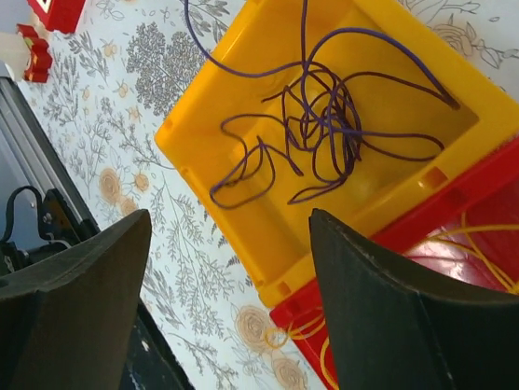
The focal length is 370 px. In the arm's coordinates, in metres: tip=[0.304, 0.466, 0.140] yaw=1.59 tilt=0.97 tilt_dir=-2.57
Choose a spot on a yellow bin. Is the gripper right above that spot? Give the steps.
Yellow bin: at (266, 231)
Where the gripper would land: (336, 187)
Gap right in the image: about -0.046 m
Gap up in the image: about -0.033 m
Image right, in the arm's axes = (cos(yaw), sin(yaw)) = (cos(1.59), sin(1.59)) = (-0.019, 1.000)
Image up, in the arm's axes = (-sin(yaw), cos(yaw)) = (-1.000, -0.019)
Move = gap right * image right + gap up * image up = -0.046 * (-0.019, 1.000) + (-0.033) * (-1.000, -0.019) = (0.034, -0.045) m
New position = tip + move = (0.304, 0.466) + (0.034, -0.045) = (0.338, 0.421) m
Length of the move = sqrt(0.034^2 + (-0.045)^2) = 0.056 m
Lined up (within 0.02 m)? 0.056 >= 0.02, so no
